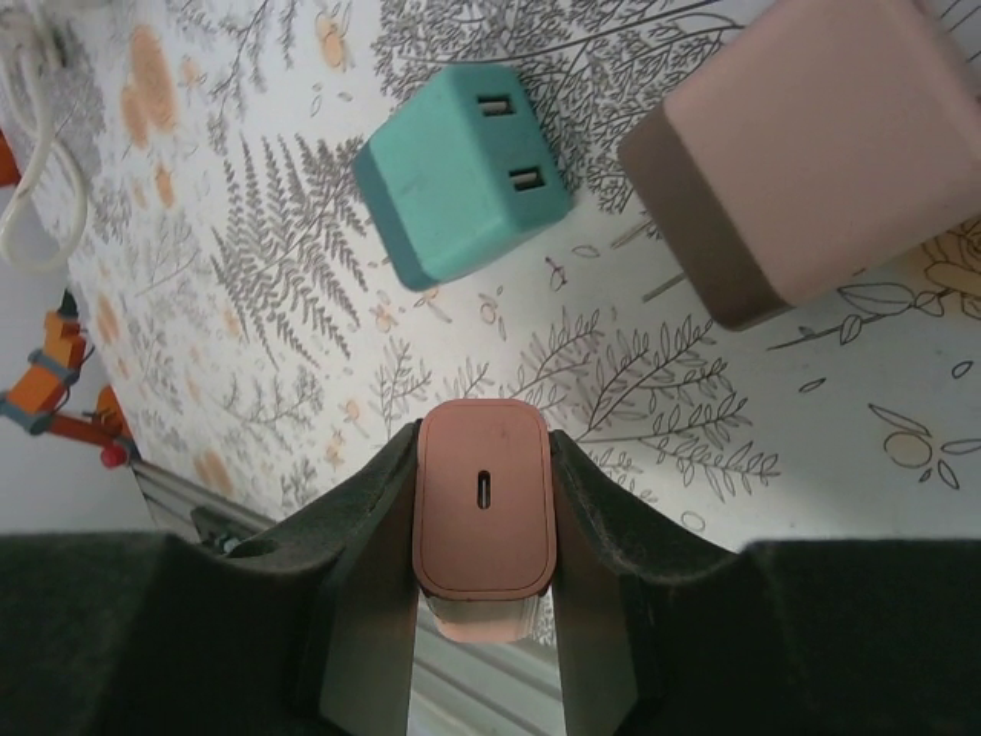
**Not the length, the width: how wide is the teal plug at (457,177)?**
4.8cm.

